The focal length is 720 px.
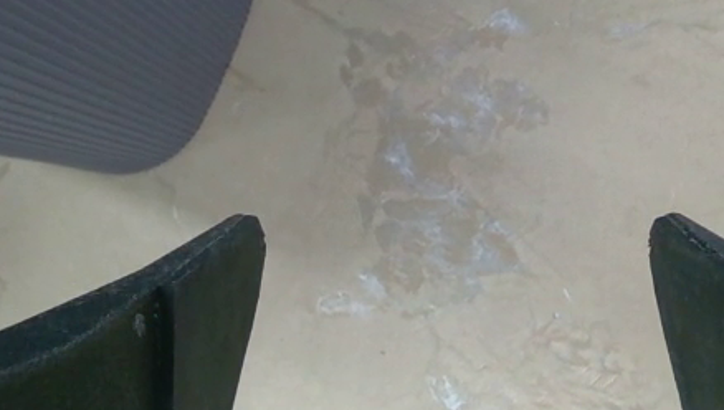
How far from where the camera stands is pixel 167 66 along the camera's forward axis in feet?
1.30

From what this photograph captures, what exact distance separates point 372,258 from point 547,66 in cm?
14.8

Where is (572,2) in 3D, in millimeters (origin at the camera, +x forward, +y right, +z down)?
(398, 123, -118)

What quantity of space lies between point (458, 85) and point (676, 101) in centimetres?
12.4

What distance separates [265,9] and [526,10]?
0.16 m

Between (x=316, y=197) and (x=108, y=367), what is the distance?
33.5cm

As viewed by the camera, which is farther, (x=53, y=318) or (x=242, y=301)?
(x=242, y=301)

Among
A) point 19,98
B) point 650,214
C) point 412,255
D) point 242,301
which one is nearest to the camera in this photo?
point 242,301

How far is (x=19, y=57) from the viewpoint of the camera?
0.30 m

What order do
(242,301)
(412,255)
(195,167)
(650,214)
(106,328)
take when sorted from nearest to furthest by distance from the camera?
(106,328) < (242,301) < (650,214) < (412,255) < (195,167)

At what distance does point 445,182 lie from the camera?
405mm

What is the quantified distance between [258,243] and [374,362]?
265 millimetres

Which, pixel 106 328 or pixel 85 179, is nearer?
pixel 106 328

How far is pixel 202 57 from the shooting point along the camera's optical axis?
42.3 cm

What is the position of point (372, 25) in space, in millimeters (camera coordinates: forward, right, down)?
(429, 7, -109)

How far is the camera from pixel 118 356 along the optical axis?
0.307 feet

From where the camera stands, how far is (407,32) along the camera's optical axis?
0.42 m

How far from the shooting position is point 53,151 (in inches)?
14.56

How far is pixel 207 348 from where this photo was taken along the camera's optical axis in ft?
0.40

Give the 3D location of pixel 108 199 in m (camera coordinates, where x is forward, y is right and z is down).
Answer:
(0.461, -0.152, -0.005)

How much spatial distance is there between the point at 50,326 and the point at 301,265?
0.33 metres

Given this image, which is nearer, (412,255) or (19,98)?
(19,98)

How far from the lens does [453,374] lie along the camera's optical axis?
1.281 feet
